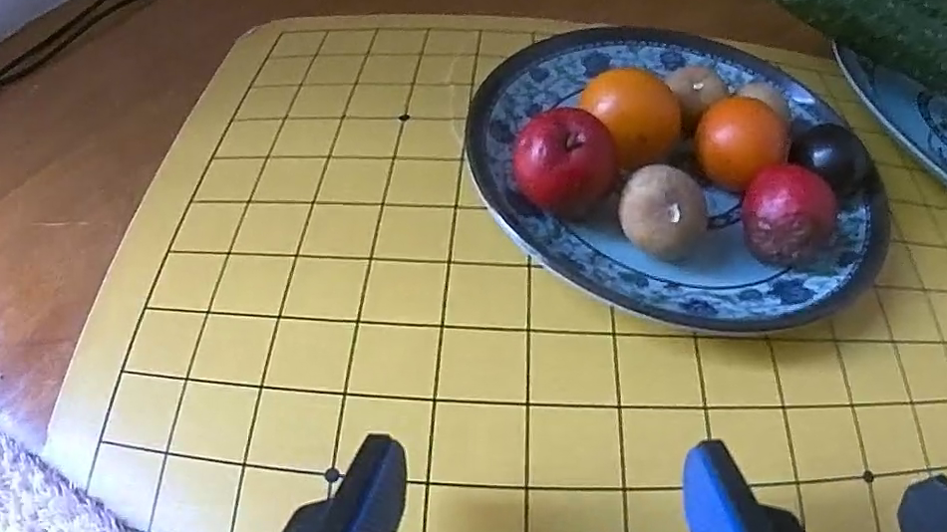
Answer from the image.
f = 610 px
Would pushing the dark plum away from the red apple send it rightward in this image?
yes

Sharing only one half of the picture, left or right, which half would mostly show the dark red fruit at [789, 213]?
right

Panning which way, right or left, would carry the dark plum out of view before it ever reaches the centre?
left

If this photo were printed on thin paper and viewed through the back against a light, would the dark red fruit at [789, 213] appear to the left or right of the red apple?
left

